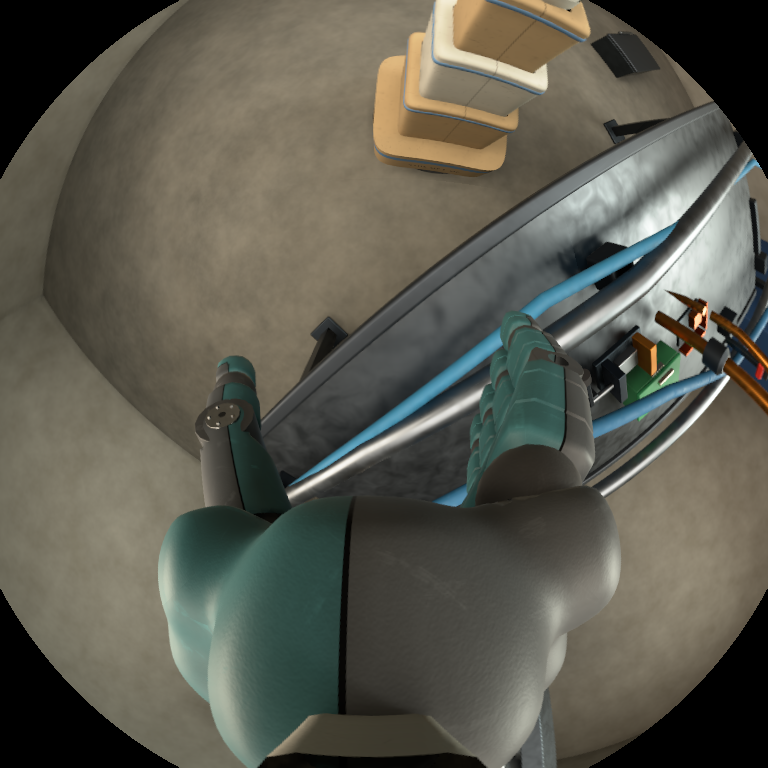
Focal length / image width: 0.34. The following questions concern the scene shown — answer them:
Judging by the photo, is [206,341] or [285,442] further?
[206,341]

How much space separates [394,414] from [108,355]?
2.356 metres

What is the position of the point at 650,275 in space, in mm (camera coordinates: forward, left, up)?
(252, -456, 186)

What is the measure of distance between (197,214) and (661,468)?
433.8 centimetres

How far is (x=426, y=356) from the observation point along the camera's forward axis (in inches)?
18.92

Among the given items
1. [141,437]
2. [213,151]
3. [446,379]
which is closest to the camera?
[446,379]

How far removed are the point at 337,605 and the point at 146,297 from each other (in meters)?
1.854

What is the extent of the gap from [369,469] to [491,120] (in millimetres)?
1032

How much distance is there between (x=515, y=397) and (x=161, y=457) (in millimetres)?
2464

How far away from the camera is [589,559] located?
0.025 m

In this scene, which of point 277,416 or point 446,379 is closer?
point 446,379

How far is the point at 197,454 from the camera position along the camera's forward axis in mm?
1810

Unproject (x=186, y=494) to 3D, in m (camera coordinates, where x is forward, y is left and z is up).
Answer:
(1.574, 1.606, -0.899)

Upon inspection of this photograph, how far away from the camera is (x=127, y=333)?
1.168 meters

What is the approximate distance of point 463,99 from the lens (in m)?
0.359

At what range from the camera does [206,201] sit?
2.757 feet

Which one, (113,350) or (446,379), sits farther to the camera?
(113,350)

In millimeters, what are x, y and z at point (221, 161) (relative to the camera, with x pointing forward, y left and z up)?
(737, 760, 1040)

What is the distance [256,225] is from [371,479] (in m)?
1.162

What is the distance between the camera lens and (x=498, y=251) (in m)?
0.371

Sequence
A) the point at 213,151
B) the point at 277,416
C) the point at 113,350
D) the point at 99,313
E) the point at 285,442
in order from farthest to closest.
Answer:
the point at 113,350, the point at 99,313, the point at 213,151, the point at 285,442, the point at 277,416

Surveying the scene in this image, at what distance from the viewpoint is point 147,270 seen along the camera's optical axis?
975 mm

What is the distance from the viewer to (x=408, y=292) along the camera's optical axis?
1.294 ft
